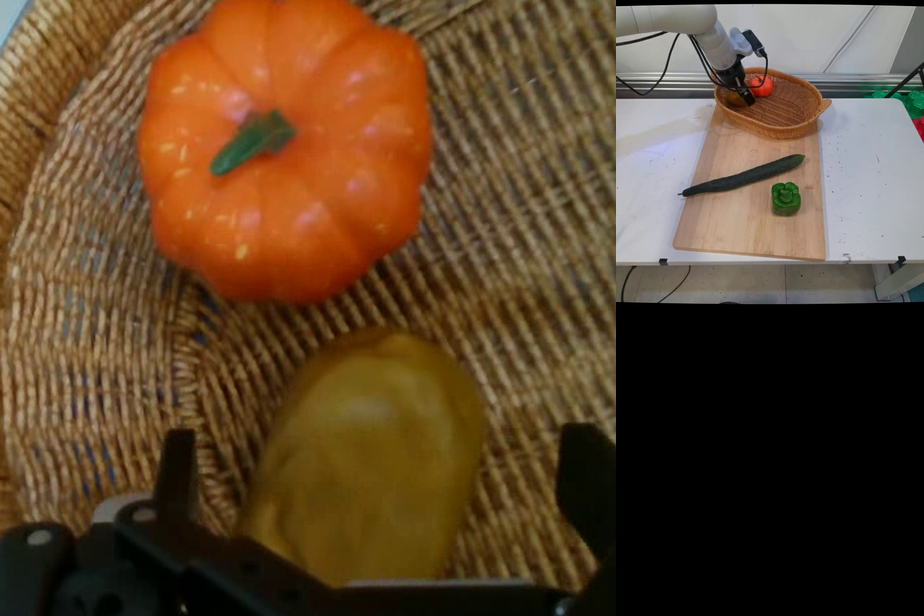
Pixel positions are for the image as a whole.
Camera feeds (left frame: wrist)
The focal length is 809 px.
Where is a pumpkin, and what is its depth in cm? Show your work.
Position in the image: (288, 141)
Edges: (138, 145), (430, 145)
Apparent size = 430 − 138 = 292 px
Physical size ≈ 7.4 cm
Depth = focal length × physical size ÷ apparent size = 809 × 7.4 ÷ 292 = 20.5 cm
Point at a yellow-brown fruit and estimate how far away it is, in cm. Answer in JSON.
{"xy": [371, 452], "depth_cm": 18.3}
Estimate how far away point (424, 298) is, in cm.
23.7
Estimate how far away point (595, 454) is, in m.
0.153
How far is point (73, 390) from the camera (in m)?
0.240
